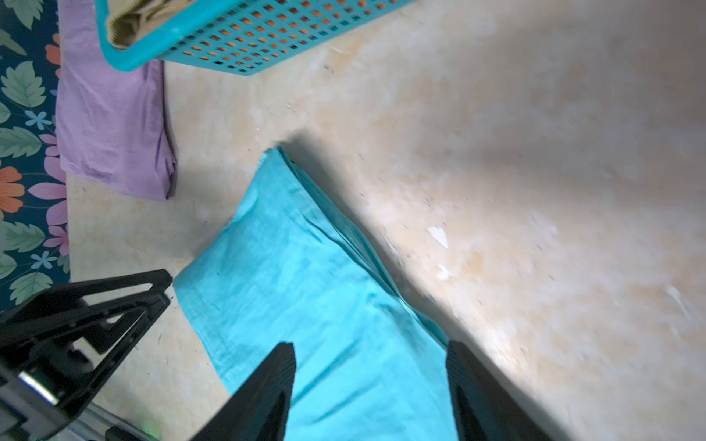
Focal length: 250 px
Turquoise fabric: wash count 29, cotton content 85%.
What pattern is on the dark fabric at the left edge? Colourful flowers and leaves
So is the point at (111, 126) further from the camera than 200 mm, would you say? Yes
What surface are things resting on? They are on a beige, mottled surface with some pale worn marks.
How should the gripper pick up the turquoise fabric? Pinch a raised fold or edge firmly and lift it slowly so it doesn't slip or bunch up.
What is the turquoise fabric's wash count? 29 washes
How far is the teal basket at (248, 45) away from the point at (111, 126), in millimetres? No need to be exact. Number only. 296
